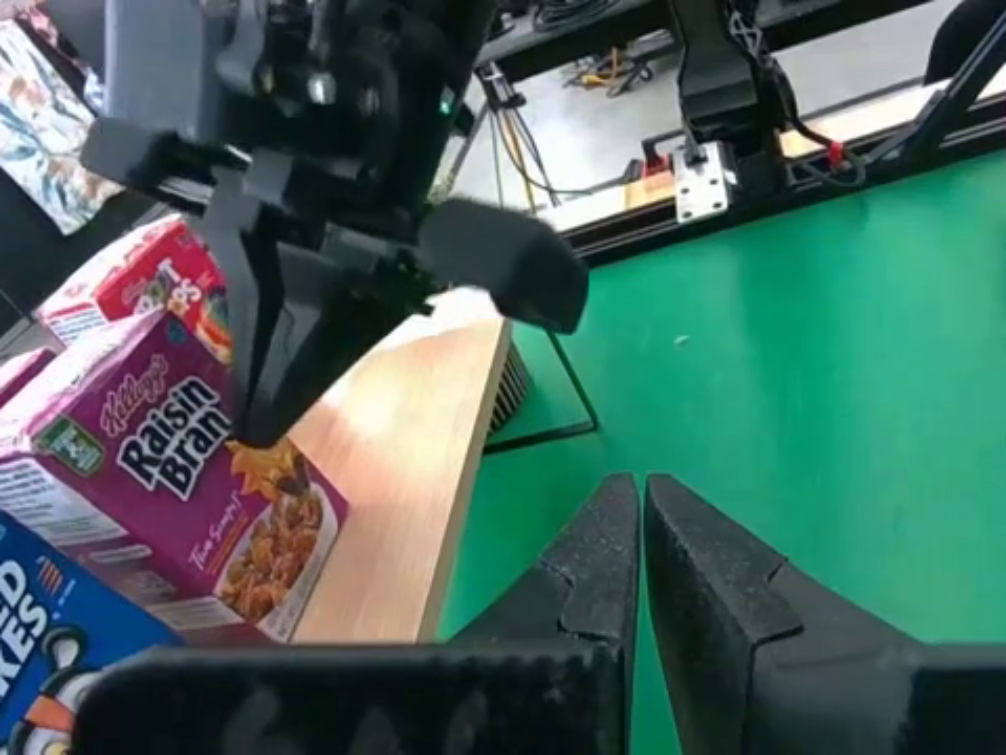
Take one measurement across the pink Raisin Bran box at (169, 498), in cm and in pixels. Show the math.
Physical size ≈ 12.8 cm
Edge pixels: (44, 372), (294, 623)
Apparent size = √((294 - 44)² + (623 - 372)²) = 354 px
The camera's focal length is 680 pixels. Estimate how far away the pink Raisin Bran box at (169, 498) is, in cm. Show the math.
Distance from the camera = focal length · physical size / apparent size = 680 · 12.8 / 354 = 24.6 cm
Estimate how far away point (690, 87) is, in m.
0.569
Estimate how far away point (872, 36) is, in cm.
287.1
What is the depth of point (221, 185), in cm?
22.6
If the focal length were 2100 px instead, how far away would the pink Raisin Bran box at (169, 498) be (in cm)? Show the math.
Distance from the camera = focal length · physical size / apparent size = 2100 · 12.8 / 354 = 75.9 cm
